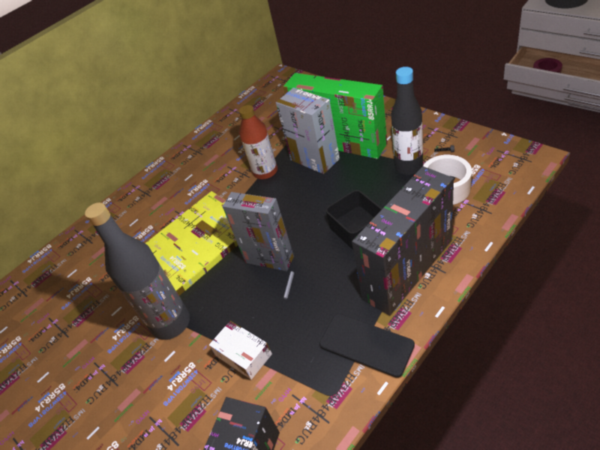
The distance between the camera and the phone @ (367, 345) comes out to 87.2 centimeters.
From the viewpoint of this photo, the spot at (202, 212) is 114.8 centimeters away.
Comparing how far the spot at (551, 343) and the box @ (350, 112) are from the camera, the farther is the spot at (551, 343).
